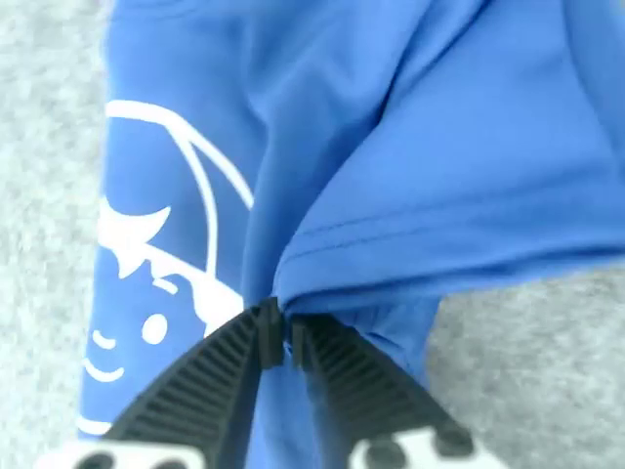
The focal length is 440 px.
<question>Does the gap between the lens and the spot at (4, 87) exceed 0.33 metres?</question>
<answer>no</answer>
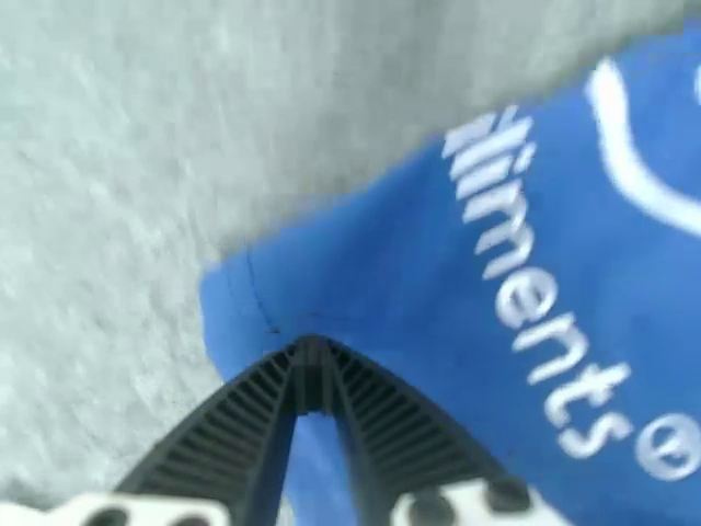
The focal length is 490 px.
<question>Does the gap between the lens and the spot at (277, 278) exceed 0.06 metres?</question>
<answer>yes</answer>
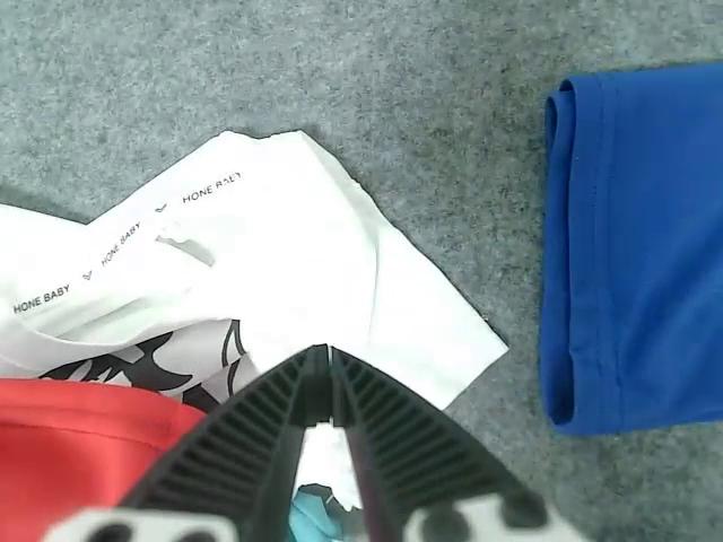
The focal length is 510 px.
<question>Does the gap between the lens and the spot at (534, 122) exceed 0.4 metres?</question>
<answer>no</answer>
